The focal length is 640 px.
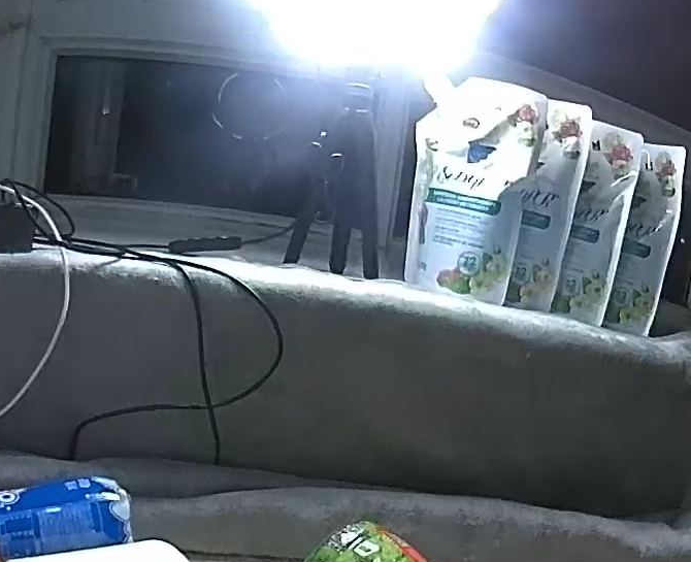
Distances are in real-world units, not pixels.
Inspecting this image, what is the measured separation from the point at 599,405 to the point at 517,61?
95.1cm

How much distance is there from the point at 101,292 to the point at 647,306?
566 mm

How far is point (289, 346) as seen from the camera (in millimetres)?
459

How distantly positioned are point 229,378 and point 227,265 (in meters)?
0.086

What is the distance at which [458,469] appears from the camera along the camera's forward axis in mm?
506

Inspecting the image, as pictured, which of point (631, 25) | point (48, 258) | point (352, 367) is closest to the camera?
point (48, 258)

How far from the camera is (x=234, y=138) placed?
1.219 metres

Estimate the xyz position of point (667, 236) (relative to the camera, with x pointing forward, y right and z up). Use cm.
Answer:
(65.5, 36.5, 6.9)

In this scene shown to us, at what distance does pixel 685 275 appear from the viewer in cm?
147.2

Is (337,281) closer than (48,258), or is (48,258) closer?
(48,258)

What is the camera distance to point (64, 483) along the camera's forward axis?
35.7 centimetres

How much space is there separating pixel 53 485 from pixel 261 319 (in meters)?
0.185

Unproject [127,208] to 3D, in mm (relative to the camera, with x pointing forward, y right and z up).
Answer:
(1180, -412, 151)

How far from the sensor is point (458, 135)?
24.33 inches

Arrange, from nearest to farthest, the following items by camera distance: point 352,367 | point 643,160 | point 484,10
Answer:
point 352,367 → point 484,10 → point 643,160

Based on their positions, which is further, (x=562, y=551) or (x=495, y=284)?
(x=495, y=284)

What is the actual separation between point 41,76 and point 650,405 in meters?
1.109

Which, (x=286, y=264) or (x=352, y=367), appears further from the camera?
(x=286, y=264)

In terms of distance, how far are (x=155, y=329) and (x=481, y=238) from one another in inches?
12.66

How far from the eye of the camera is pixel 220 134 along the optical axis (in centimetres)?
121.1

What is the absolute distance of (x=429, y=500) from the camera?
0.470 m

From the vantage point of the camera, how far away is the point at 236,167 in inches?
48.46

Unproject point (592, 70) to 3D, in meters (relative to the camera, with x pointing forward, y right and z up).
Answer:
(1.325, 0.572, 0.499)
